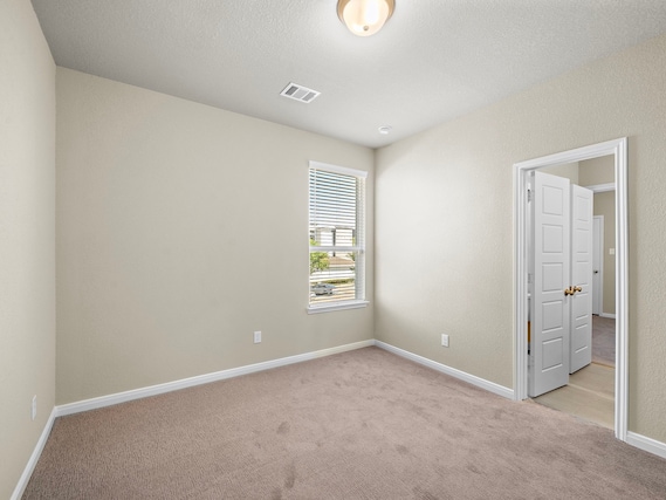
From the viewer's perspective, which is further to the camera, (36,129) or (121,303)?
(121,303)

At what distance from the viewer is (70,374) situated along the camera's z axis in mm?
2570

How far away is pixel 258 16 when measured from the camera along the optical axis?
1955 mm

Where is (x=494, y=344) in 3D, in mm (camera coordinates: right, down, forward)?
(1541, 905, 3033)

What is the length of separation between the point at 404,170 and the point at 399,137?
41cm

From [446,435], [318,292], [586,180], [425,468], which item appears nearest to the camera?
[425,468]

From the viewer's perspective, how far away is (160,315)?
9.68ft

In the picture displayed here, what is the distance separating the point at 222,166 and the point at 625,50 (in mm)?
3367

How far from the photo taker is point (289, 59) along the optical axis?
93.2 inches

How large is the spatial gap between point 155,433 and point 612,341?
20.0ft

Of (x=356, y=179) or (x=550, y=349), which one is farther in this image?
(x=356, y=179)

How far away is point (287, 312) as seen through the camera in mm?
3702

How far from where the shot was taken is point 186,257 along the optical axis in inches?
121

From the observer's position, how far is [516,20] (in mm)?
1941

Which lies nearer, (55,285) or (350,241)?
(55,285)

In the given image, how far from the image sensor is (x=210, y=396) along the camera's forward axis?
2.89m

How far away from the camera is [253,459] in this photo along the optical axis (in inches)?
79.5

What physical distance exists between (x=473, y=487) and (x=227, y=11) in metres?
3.10

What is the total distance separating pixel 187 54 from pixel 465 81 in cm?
218

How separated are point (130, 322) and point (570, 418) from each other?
12.3 feet

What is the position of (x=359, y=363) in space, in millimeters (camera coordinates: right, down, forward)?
(314, 1327, 3728)

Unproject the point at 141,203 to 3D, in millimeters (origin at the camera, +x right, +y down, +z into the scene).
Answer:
(-1706, -416, 2854)

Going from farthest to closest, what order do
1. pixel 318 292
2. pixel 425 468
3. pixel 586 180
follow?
pixel 586 180 → pixel 318 292 → pixel 425 468
